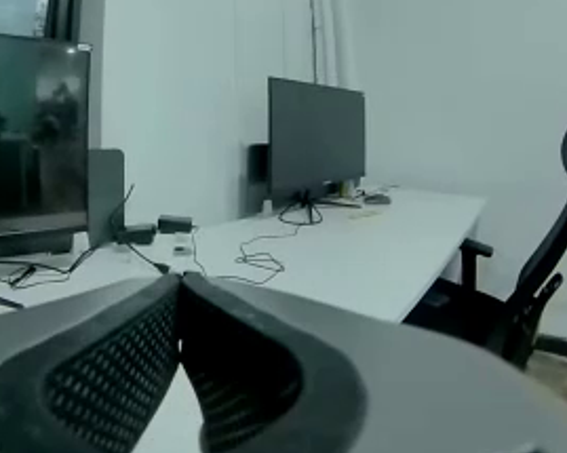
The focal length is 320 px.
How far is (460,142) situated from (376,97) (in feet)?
1.512

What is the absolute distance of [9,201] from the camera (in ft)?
1.318

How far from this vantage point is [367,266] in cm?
76.9

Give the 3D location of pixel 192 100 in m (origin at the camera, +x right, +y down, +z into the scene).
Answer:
(-0.270, -0.382, 0.896)

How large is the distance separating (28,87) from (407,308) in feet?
2.511

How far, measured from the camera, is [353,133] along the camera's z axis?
4.170 ft

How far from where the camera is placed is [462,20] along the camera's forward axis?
4.127 feet

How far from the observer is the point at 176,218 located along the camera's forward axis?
31.41 inches

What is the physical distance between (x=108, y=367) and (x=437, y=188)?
170.1 cm

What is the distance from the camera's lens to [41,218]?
1.492 feet

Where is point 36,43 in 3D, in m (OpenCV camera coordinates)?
(-0.392, -0.278, 0.347)

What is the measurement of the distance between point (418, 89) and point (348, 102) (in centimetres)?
51.0

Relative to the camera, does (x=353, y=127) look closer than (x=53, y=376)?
No

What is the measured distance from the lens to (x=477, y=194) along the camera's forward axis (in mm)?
1479

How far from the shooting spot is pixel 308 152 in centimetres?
106.2

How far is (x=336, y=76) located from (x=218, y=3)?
2.437 feet

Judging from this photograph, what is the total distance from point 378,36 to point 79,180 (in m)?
1.587

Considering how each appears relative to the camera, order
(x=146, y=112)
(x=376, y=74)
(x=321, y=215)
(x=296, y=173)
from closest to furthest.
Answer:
(x=146, y=112) → (x=296, y=173) → (x=321, y=215) → (x=376, y=74)

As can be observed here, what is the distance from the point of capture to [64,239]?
2.021ft

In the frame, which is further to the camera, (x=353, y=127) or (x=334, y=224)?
(x=353, y=127)

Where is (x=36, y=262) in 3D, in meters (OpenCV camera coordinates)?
(-0.506, 0.112, 0.568)

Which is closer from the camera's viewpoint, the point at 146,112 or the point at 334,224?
the point at 146,112

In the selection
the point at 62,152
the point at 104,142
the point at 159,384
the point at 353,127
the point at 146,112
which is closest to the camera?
the point at 159,384
